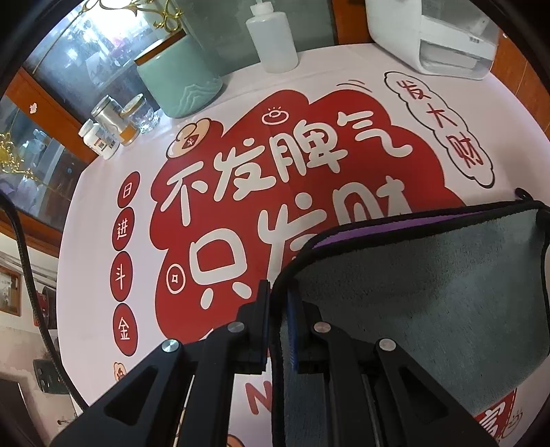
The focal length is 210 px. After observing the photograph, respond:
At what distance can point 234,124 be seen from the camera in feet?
0.806

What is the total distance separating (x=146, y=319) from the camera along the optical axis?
0.606 ft

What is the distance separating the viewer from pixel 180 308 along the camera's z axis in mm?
179

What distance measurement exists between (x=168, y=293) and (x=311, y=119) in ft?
0.802

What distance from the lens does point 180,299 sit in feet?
0.598

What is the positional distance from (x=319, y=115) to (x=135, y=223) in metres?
0.265

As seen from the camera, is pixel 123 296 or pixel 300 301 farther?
pixel 123 296

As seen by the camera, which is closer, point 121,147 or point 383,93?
point 383,93

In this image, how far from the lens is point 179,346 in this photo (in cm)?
6.6

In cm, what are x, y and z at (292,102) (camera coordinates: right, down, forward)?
(2.5, -16.8, 23.5)

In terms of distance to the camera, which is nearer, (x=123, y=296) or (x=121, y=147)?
(x=123, y=296)

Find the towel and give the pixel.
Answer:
[430,296]

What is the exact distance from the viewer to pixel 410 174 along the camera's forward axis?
16.4 centimetres

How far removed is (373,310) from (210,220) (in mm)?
165

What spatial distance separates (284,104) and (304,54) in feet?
0.575

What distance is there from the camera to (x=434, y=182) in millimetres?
155

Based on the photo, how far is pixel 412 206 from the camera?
6.11 inches

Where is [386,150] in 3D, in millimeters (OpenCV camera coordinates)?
(114, -83, 179)
